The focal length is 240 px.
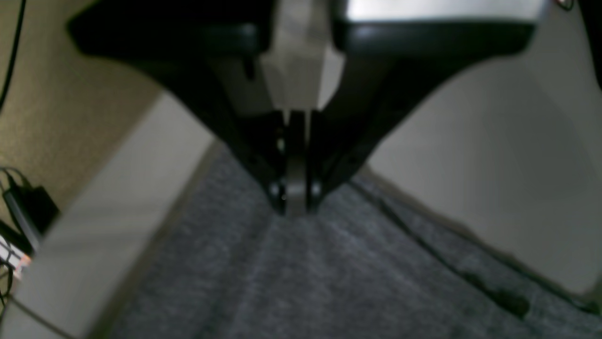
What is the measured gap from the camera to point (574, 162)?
0.590 feet

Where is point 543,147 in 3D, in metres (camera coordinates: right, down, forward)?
(0.166, -0.014, 0.172)

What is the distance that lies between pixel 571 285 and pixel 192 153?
238 mm

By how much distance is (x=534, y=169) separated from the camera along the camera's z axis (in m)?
0.163

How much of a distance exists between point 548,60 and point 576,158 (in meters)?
0.086

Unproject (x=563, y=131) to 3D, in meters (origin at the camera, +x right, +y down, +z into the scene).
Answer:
(0.196, -0.027, 0.185)

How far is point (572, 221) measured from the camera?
16.3 cm

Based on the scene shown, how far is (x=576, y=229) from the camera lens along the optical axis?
0.535 ft

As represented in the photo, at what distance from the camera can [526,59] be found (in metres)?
0.196

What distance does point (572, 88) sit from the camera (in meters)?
0.207

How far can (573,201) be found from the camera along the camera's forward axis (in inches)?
6.63

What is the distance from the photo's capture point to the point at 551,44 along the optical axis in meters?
0.217

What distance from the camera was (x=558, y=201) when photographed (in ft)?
0.535

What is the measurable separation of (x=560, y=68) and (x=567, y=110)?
0.145 feet

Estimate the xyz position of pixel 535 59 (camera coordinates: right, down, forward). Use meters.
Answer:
(0.190, -0.088, 0.200)

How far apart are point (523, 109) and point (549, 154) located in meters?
0.035
